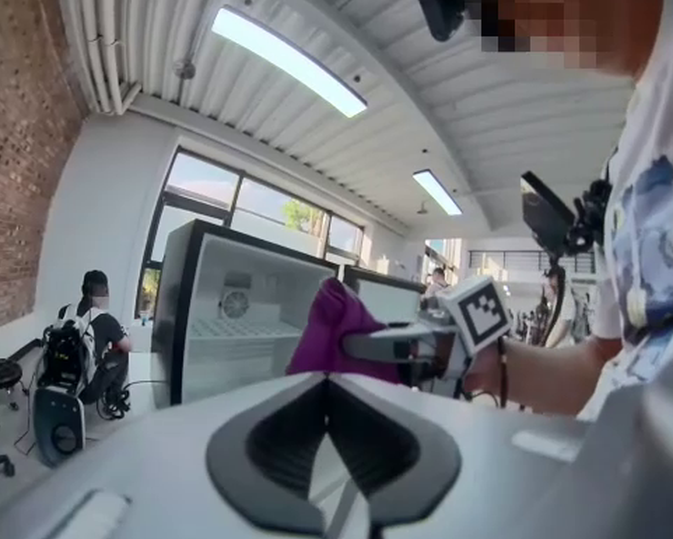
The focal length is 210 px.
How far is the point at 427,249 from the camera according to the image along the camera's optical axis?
416.3cm

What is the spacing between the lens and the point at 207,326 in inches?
16.59

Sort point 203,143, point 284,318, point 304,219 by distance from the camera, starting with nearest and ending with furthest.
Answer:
point 284,318 → point 203,143 → point 304,219

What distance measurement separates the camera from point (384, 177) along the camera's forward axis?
2.862 meters

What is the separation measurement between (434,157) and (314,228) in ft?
6.886

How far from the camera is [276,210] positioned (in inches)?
118.76

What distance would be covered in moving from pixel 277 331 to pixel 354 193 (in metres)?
3.375

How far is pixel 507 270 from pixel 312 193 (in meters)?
3.658

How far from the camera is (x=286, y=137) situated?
2272 millimetres

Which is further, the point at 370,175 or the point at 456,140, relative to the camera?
the point at 370,175

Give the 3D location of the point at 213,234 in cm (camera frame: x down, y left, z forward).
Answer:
(-6.0, 20.5, 31.7)

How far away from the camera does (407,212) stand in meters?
3.884

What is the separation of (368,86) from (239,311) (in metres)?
1.951

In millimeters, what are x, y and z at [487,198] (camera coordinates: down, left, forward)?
(-1046, -2220, 2680)

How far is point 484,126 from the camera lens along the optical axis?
5.011ft

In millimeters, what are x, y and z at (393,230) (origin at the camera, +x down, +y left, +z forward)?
(-821, -1203, 4329)

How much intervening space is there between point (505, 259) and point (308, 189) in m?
3.665

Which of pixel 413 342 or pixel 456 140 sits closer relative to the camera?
pixel 413 342

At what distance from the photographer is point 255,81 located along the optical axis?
145.4 centimetres

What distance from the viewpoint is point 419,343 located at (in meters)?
0.225

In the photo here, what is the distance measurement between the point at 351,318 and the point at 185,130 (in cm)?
288.2

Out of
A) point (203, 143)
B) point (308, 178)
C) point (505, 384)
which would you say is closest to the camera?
point (505, 384)

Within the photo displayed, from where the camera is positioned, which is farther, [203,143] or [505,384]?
[203,143]
